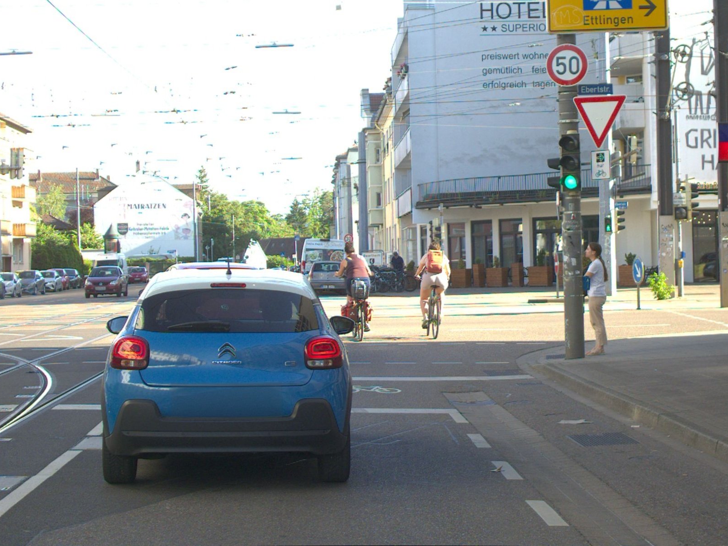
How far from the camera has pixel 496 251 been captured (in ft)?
238

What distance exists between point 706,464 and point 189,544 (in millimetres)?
4633

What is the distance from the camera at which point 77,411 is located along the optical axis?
1578 centimetres

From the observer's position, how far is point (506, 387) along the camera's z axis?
18955 mm

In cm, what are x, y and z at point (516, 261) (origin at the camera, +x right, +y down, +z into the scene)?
(691, -52, 7071)

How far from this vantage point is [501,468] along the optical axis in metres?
11.7

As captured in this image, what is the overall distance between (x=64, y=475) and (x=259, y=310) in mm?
2182

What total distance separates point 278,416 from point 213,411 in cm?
42

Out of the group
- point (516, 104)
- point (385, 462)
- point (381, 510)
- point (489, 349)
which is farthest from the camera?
point (516, 104)

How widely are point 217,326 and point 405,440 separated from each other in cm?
255

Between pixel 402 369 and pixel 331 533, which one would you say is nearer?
pixel 331 533

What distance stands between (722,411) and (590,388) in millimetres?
3963

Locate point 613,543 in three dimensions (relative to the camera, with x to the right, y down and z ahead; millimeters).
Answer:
(1376, 1483, 8597)

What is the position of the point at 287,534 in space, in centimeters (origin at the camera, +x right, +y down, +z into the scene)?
(-44, 149, 897)

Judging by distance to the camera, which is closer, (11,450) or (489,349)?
(11,450)

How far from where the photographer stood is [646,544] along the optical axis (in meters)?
8.60

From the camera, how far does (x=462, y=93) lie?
72495 mm

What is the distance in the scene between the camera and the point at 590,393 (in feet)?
58.4

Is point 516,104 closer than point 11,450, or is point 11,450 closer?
point 11,450

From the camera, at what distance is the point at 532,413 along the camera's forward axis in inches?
632

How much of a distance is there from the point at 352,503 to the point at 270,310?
1357 millimetres

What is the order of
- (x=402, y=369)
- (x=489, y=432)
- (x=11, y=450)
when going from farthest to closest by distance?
(x=402, y=369), (x=489, y=432), (x=11, y=450)

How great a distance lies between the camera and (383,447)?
13050 millimetres
